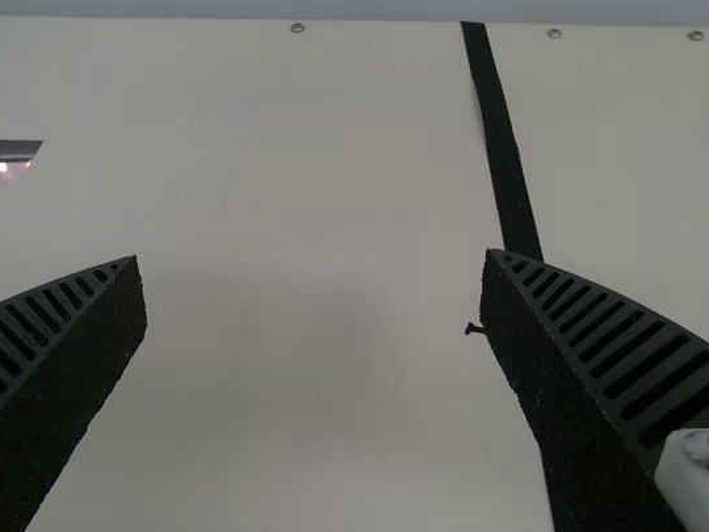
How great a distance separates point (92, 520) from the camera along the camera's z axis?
243 millimetres

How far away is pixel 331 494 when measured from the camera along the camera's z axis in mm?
253

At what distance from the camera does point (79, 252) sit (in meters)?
0.344

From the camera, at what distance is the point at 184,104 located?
1.459 ft

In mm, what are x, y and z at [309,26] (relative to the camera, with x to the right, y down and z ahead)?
(-47, -245, 528)

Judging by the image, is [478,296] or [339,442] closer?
[339,442]

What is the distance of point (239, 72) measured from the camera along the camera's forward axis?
0.475 meters

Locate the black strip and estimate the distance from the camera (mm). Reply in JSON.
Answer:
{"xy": [502, 142], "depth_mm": 414}

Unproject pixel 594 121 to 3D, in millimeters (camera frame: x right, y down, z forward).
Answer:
(200, -120, 432)

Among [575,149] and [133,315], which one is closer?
[133,315]

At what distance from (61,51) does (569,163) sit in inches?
18.92

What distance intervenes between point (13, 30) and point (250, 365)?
0.474 m

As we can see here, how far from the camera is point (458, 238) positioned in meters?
0.354

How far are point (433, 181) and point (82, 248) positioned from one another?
0.831 feet

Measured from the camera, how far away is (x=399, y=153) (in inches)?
16.04

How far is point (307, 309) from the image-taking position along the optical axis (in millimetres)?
318

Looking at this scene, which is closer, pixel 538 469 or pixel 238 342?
pixel 538 469

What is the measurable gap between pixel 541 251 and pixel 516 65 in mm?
223
